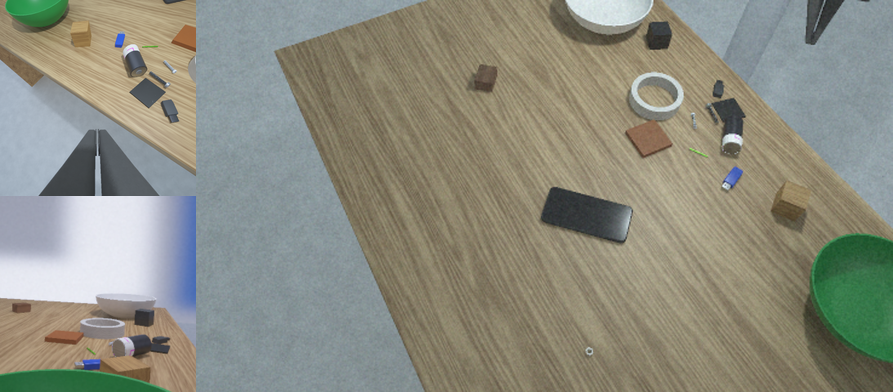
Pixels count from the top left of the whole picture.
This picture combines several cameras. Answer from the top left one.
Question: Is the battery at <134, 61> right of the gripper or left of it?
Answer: right

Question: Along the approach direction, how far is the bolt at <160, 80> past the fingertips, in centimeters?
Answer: 14.5

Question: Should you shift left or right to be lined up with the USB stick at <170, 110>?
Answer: right

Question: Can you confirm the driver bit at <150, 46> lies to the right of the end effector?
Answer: yes

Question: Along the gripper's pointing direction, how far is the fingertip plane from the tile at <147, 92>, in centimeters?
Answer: 13.7

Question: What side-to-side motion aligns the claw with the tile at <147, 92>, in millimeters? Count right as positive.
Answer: +98

